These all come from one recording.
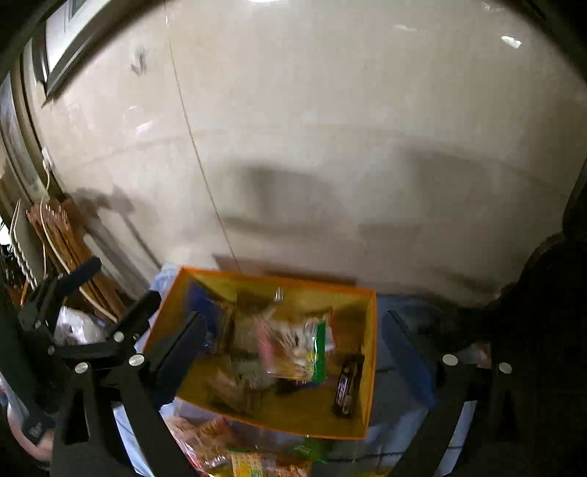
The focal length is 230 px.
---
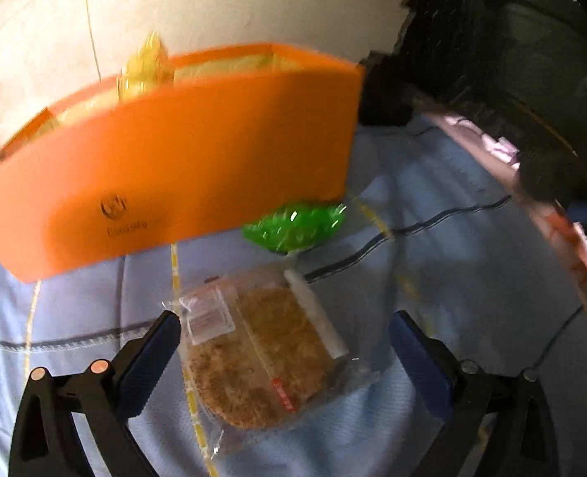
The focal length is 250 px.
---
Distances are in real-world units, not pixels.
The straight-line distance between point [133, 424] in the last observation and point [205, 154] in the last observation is 17 cm.
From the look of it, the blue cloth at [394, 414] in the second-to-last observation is 27 cm from the camera.
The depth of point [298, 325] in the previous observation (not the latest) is 36 cm.
